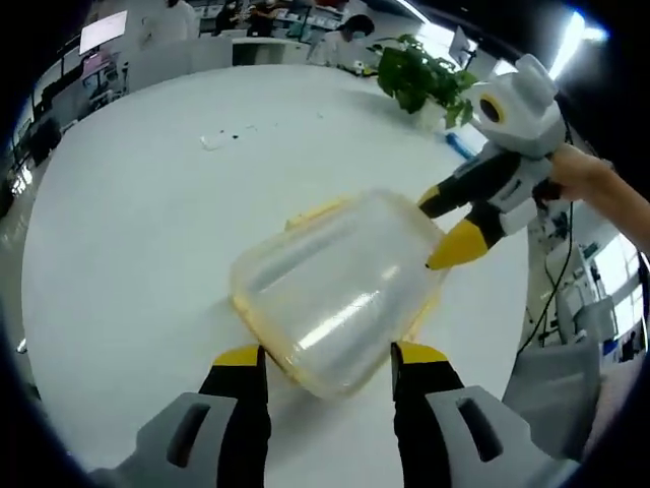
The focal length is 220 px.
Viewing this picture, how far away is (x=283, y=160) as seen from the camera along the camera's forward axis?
297mm

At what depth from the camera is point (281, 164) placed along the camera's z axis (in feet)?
0.954

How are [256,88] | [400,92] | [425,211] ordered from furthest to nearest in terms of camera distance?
[400,92] > [256,88] > [425,211]

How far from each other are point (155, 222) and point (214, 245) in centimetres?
8.7

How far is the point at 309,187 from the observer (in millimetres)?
279

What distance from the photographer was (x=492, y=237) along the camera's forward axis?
0.409 ft

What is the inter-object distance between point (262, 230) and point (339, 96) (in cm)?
56.9

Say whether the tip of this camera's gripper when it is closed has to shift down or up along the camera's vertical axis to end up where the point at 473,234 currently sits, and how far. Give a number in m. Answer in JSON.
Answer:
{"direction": "up", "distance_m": 0.057}

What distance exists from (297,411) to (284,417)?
0.47 inches

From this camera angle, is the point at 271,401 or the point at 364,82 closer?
the point at 271,401

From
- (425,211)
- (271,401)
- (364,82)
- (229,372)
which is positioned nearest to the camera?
(229,372)

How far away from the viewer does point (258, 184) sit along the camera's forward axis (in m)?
0.256

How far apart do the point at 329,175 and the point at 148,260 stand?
0.261 metres

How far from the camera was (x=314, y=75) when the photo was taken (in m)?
0.669

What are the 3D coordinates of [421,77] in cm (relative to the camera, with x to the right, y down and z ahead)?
(25.8, -47.3, 43.8)

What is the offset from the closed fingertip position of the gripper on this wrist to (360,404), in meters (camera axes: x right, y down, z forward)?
(0.028, 0.093, 0.028)

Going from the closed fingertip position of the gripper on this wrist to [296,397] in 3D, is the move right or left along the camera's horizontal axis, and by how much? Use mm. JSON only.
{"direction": "left", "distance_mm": 27}

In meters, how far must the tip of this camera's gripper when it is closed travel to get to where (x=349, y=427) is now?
0.113

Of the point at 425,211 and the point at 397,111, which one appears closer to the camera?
the point at 425,211

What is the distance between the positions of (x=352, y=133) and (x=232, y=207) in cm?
31.1

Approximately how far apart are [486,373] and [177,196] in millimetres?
467

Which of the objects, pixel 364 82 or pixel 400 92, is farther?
pixel 364 82

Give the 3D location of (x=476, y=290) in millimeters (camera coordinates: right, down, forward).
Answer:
(223, 71, 271)

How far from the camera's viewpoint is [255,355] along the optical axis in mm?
88

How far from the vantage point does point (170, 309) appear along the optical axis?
14.7 cm

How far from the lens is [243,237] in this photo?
211 millimetres

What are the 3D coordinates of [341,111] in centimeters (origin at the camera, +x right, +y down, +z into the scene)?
(2.6, -33.8, 47.7)
